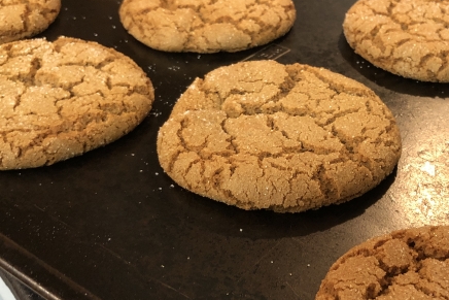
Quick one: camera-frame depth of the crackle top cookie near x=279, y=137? 0.317m
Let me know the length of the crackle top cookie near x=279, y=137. 0.083m
